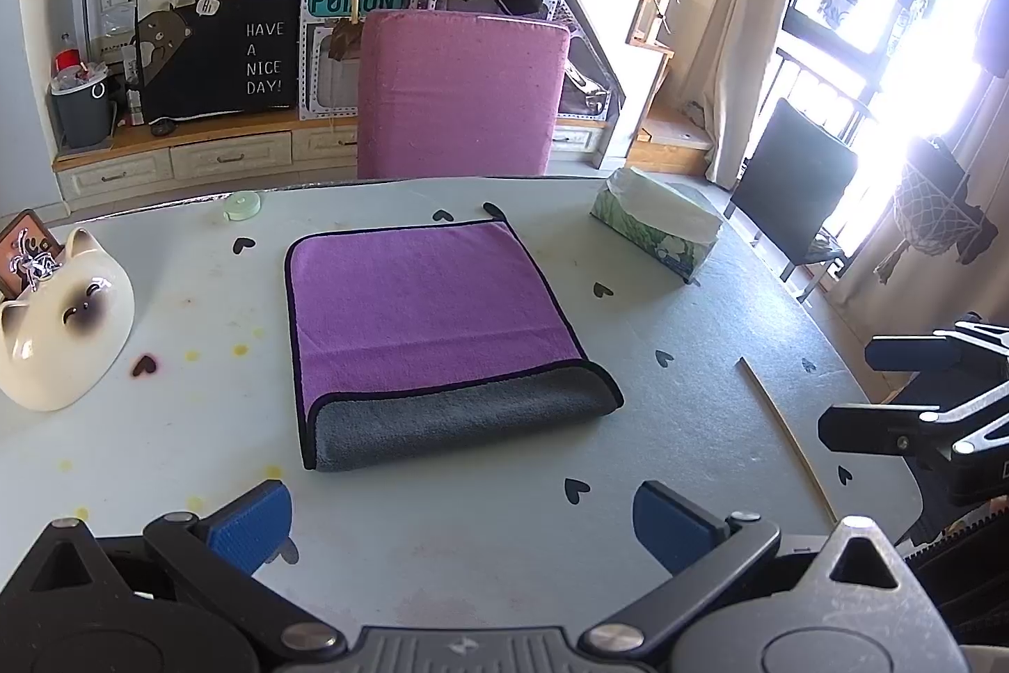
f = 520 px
**Ignoring the half of the frame that the tissue pack is in, which half remains to look at, left or right?**
left

**To slide the white cat-shaped bowl @ 51,342 away from the centre of the photo, which side of it should you push on, right or left?**
right

**Hooking the white cat-shaped bowl @ 51,342 and towing it leftward across the picture would take it which way, away from the centre or toward the centre?**
away from the centre

